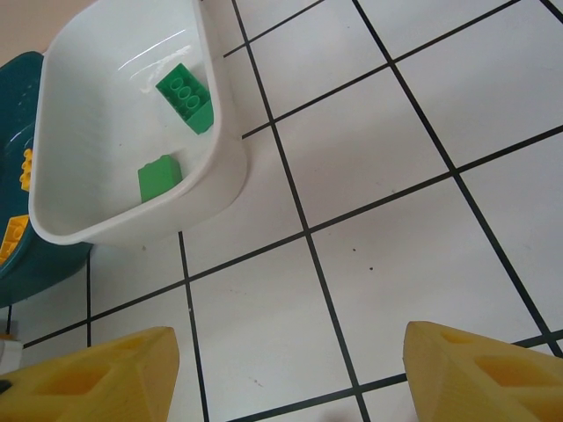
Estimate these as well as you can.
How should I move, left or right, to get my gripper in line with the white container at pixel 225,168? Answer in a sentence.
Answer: The white container at pixel 225,168 is positioned to the gripper's left.
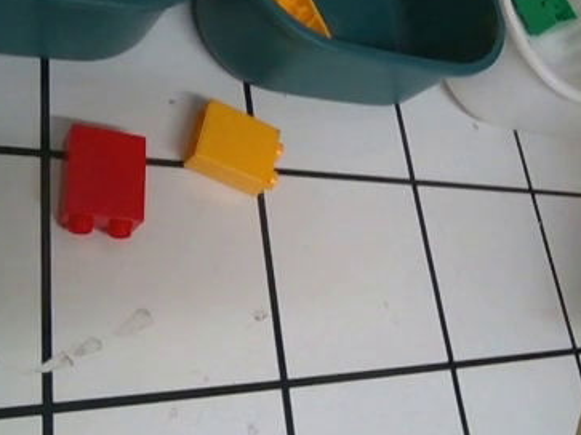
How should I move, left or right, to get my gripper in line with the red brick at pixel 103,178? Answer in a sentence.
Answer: The red brick at pixel 103,178 is positioned to the gripper's left.
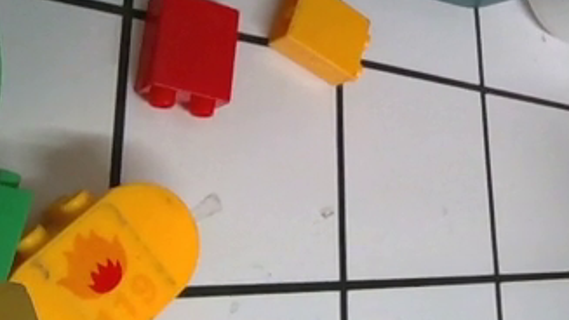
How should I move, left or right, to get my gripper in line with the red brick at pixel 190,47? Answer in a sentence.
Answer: The red brick at pixel 190,47 is positioned to the gripper's left.
